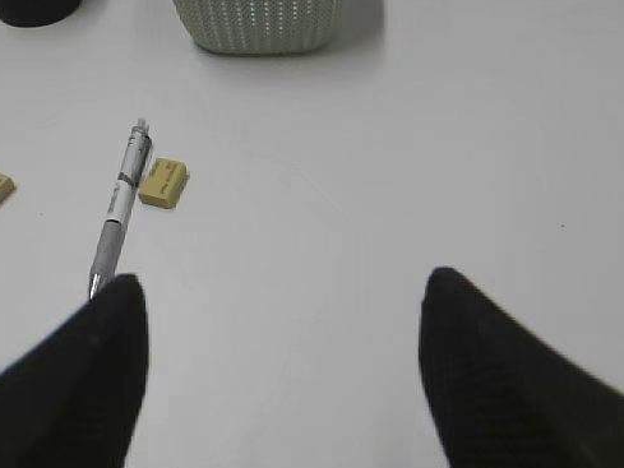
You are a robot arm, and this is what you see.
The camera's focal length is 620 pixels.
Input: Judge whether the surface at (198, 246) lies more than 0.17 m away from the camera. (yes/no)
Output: Yes.
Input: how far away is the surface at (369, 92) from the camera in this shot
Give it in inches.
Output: 18.4 in.
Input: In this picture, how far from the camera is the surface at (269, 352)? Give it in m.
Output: 0.352 m from the camera.
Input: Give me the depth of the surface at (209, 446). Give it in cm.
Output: About 32.5 cm.
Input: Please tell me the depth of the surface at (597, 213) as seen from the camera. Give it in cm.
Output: Roughly 40.6 cm.
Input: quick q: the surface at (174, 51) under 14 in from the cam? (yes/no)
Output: No.
